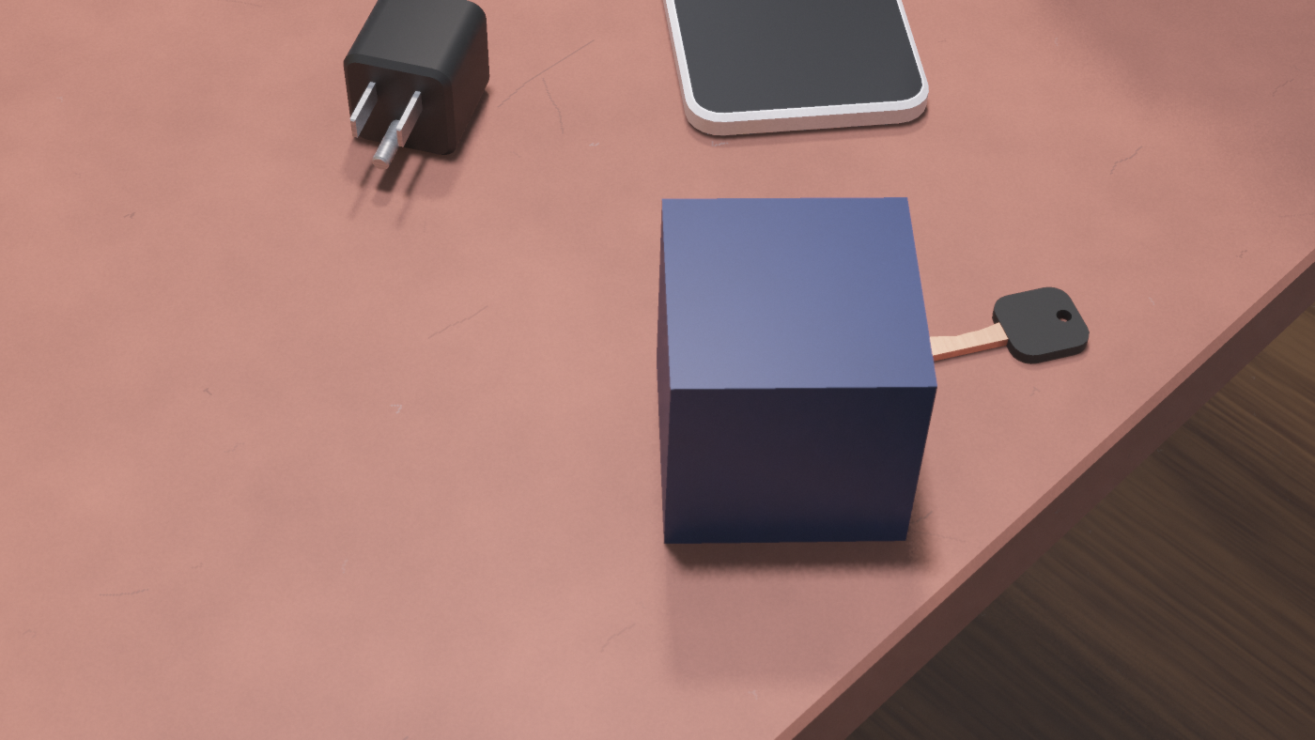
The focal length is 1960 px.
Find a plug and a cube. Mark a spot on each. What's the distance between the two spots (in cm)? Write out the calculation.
Plug: pixel (416, 75), depth ≈ 51.5 cm
Cube: pixel (791, 370), depth ≈ 41.7 cm
Difference across the image ≈ 12.0 cm
Depth difference = 51.5 − 41.7 = 9.8 cm
Distance = √(difference across the image² + depth difference²) = √(12.0² + 9.8²) = 15.5 cm
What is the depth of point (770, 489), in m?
0.441
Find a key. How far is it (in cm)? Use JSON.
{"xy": [1024, 329], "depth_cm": 49.7}
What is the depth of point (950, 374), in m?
0.491
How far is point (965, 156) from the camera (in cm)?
54.2
